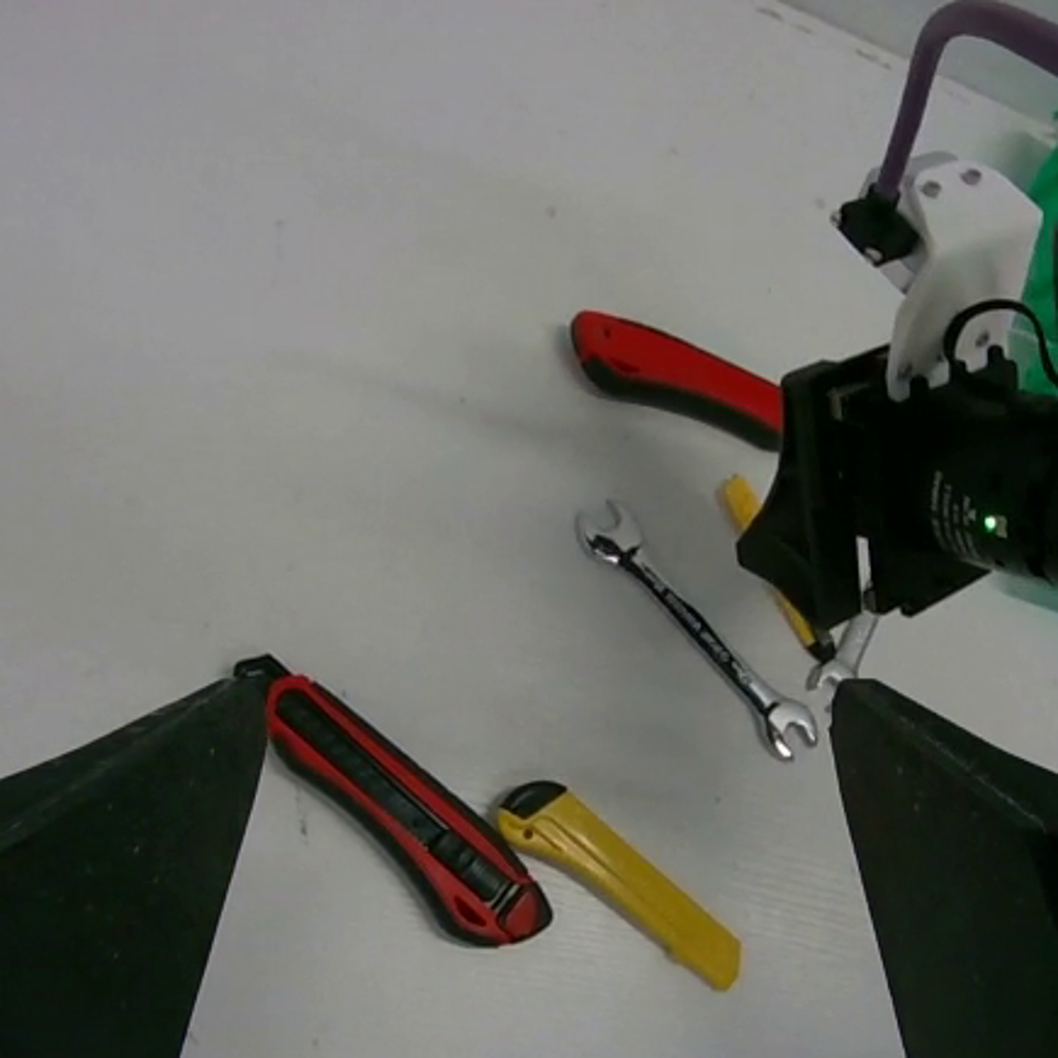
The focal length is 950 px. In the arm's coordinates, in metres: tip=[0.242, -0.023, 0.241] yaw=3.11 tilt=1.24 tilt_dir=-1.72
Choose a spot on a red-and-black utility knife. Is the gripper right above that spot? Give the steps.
Red-and-black utility knife: at (470, 879)
Where the gripper would land: (378, 833)
Gap right in the image ≈ 0.036 m
Gap up in the image ≈ -0.017 m
Image right, in the arm's axes = (cos(yaw), sin(yaw)) = (cos(3.11), sin(3.11)) = (-1.000, 0.032)
Image up, in the arm's axes = (-sin(yaw), cos(yaw)) = (-0.032, -1.000)
Move = gap right * image right + gap up * image up = 0.036 * (-1.000, 0.032) + (-0.017) * (-0.032, -1.000) = (-0.035, 0.018) m
New position = tip + move = (0.242, -0.023) + (-0.035, 0.018) = (0.207, -0.005) m
Distance to move = sqrt((-0.035)^2 + 0.018^2) = 0.039 m
Lined up (within 0.02 m)? 0.039 >= 0.02, so no
